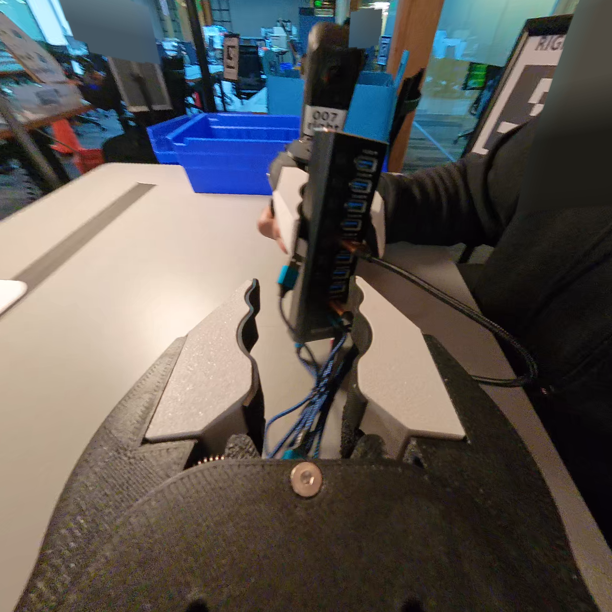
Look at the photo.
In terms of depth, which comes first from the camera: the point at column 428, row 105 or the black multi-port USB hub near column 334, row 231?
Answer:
The black multi-port USB hub near column 334, row 231
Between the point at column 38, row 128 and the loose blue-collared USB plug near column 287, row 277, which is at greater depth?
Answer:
The point at column 38, row 128
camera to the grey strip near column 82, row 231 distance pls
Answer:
43.4 cm
